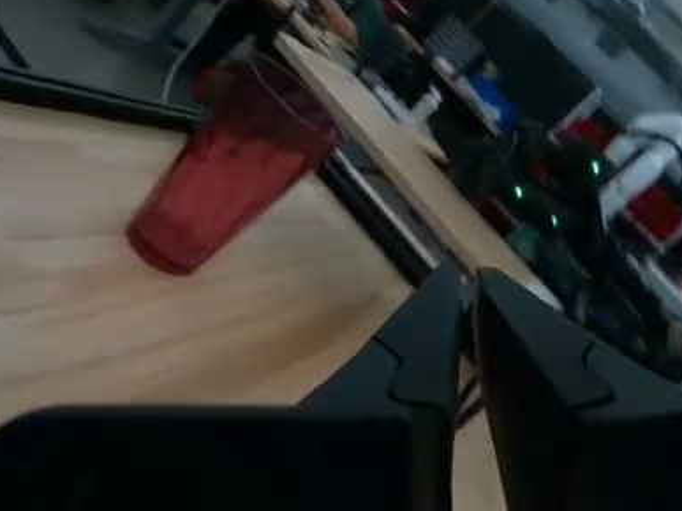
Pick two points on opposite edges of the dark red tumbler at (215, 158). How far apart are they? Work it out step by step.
Actual size ≈ 16.9 cm
Endpoints: (127, 233), (302, 85)
Size in the image = √((302 - 127)² + (233 - 85)²) = 229 px
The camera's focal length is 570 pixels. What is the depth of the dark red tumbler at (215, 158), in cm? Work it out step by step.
Depth = focal length · actual size / size in the image = 570 · 16.9 / 229 = 42.1 cm
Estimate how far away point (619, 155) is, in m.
2.43
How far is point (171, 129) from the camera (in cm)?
60.2
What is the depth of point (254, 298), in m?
0.49
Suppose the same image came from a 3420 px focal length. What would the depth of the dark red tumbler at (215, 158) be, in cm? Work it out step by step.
Depth = focal length · actual size / size in the image = 3420 · 16.9 / 229 = 252.4 cm
